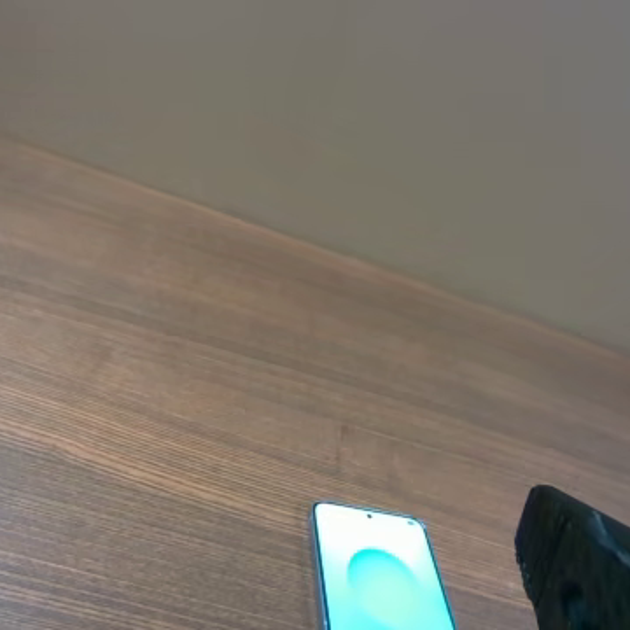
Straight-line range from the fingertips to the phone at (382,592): 22 centimeters.
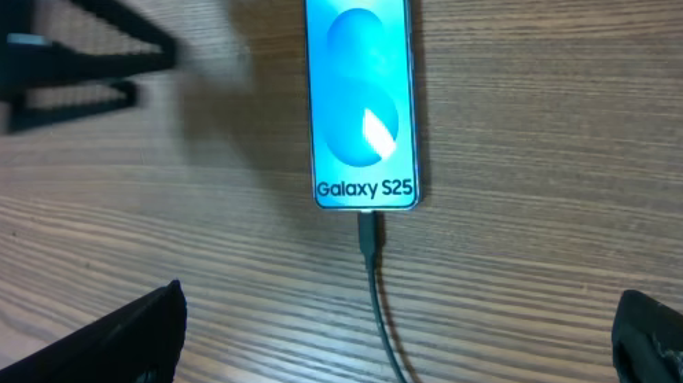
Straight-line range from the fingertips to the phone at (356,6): 21 centimeters.
